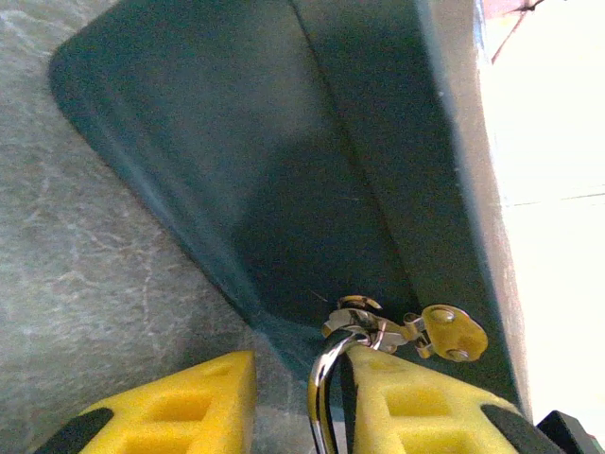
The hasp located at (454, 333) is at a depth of 0.08 m.
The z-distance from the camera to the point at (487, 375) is 0.09 m.
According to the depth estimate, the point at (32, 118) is 0.07 m from the camera.
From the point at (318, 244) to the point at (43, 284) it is 0.06 m.
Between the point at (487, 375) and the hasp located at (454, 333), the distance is 0.02 m.
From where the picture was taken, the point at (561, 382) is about 0.60 m away.
